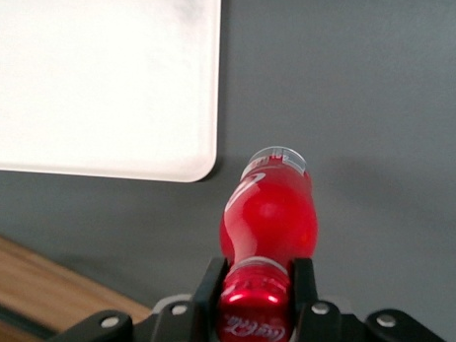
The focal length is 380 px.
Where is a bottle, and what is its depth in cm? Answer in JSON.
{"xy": [268, 227], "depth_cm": 16.4}
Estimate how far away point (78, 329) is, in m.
0.10
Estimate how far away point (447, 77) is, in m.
0.42
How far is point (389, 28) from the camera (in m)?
0.41
